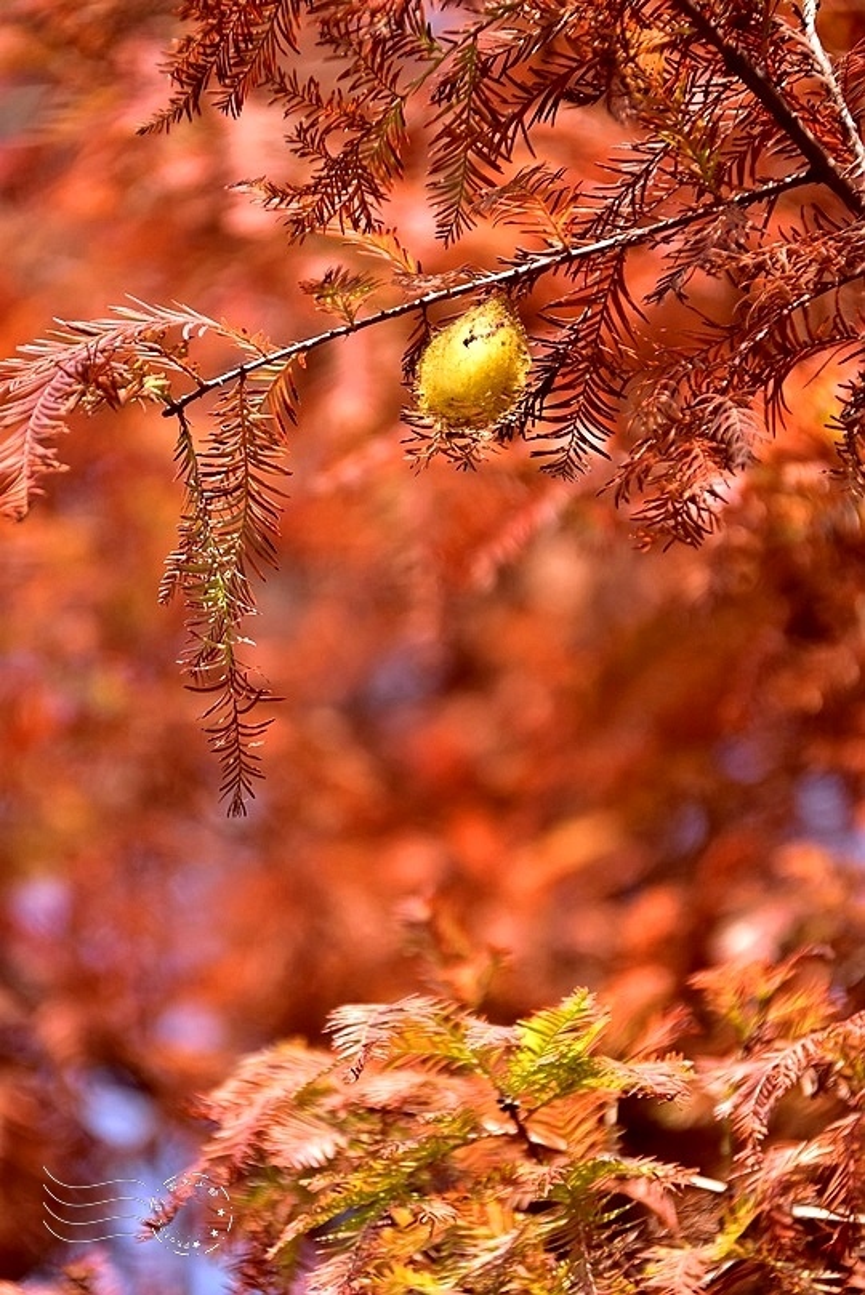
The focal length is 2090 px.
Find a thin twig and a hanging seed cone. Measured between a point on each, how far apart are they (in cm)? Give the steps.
Thin twig: pixel (498, 284), depth: about 41.6 cm
Hanging seed cone: pixel (474, 367), depth: about 40.6 cm
Gap in the image plane: about 1.9 cm
Depth gap = 41.6 - 40.6 = 1.0 cm
Distance = sqrt(gap in the image plane^2 + depth gap^2) = sqrt(1.9^2 + 1.0^2) = 2.1 cm
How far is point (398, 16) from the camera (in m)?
0.408
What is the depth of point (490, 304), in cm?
41.3
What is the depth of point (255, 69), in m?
0.427
